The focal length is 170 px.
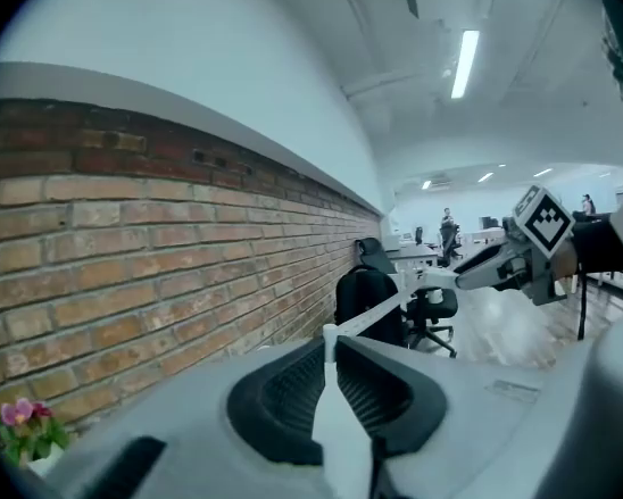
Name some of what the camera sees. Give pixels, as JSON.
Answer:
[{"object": "tape", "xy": [373, 313]}]

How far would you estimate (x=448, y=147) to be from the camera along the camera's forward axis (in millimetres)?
2253

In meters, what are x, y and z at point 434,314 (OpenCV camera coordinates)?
(0.945, 0.498, 1.081)

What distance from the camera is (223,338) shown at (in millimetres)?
429

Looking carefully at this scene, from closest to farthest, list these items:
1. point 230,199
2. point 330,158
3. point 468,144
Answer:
point 230,199 < point 330,158 < point 468,144

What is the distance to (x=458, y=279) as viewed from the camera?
0.693 ft

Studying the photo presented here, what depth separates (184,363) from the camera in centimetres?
32.2

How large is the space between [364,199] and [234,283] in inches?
57.50

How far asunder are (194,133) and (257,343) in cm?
69.1

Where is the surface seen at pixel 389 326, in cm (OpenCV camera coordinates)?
(35.1, 35.2, 69.0)

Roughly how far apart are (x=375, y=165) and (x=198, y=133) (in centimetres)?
307.0

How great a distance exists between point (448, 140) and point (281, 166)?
3308 mm

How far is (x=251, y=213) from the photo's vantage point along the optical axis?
58.9 centimetres

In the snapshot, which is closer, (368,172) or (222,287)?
(222,287)

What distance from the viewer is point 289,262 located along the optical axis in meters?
0.733

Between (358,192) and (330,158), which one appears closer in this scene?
(330,158)

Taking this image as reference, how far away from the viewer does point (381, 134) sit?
2780 millimetres

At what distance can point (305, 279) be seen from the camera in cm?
81.6
